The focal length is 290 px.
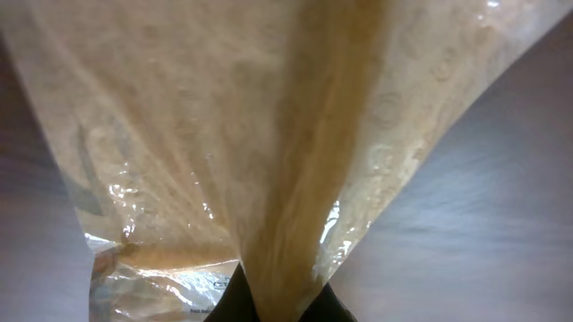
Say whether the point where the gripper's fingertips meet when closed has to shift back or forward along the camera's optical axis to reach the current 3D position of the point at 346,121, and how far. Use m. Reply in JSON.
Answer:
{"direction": "forward", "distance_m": 0.039}

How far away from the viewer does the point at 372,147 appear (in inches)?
5.64

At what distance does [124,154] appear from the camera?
141 millimetres

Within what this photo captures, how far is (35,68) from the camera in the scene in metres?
0.117

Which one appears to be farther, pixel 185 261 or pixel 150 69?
pixel 185 261

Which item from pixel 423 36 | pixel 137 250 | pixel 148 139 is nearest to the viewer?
pixel 423 36

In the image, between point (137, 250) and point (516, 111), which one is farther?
point (137, 250)

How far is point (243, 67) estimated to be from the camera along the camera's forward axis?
4.75 inches

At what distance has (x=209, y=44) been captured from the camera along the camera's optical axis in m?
0.116

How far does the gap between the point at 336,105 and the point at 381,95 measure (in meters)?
0.021

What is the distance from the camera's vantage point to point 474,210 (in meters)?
0.171

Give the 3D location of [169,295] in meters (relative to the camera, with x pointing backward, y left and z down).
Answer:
(-0.181, 0.074, 0.084)

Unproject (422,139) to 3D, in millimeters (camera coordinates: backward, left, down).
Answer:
(-143, -66, -11)

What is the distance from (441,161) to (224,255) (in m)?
0.130

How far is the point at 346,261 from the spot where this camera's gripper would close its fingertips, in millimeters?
109

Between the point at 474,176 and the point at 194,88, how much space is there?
5.93 inches

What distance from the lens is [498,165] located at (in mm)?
154

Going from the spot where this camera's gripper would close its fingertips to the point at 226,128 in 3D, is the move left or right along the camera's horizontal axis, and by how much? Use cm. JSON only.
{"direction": "left", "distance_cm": 2.7}

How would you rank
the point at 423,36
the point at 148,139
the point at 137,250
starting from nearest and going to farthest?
the point at 423,36 → the point at 148,139 → the point at 137,250

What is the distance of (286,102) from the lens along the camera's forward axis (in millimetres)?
128

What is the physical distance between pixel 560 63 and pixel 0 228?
29.5 centimetres

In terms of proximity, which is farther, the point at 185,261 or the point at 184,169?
the point at 185,261

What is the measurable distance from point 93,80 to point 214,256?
10.8cm

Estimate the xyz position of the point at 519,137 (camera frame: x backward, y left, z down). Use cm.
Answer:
(-14.5, -11.7, -1.2)

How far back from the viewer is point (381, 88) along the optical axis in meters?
0.128

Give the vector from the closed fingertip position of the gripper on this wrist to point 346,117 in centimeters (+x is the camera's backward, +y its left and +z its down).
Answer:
(-3.9, -2.8, -5.4)

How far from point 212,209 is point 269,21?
9.7 cm
